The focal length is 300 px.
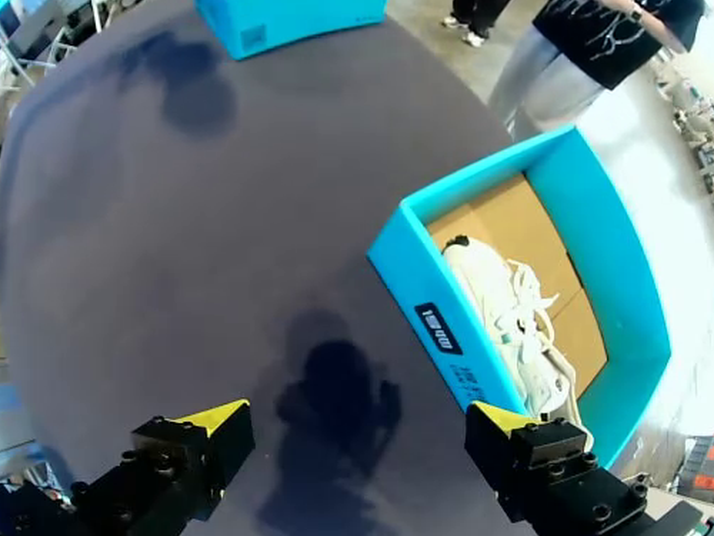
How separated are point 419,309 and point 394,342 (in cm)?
6.6

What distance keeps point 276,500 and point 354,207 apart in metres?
0.38

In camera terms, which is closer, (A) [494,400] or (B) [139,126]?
(A) [494,400]

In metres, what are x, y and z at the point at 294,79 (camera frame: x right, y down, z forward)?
(-0.097, -0.299, 0.399)

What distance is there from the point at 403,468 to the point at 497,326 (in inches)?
8.09

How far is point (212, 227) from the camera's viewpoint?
1.096 feet

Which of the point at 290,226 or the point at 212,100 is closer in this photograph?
the point at 290,226

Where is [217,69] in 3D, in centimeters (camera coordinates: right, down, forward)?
(-23.4, -34.4, 39.0)

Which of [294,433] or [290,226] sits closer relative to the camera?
[294,433]

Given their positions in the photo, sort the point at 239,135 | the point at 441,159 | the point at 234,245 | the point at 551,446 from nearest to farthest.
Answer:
1. the point at 551,446
2. the point at 234,245
3. the point at 239,135
4. the point at 441,159

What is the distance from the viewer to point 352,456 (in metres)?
0.30

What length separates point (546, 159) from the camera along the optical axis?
352 millimetres

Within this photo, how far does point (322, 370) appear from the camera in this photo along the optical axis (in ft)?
1.04

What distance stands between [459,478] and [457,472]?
0.01m

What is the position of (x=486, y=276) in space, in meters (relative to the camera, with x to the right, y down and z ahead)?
(0.132, 0.007, 0.289)

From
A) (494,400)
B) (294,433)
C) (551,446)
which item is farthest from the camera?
(294,433)

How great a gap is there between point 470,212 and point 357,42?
37.7cm

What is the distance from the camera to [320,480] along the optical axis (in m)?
0.29

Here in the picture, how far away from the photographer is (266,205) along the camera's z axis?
0.35 m

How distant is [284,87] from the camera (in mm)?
393

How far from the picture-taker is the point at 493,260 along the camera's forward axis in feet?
0.98

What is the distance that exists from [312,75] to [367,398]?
0.47m

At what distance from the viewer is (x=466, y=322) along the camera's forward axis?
0.21m
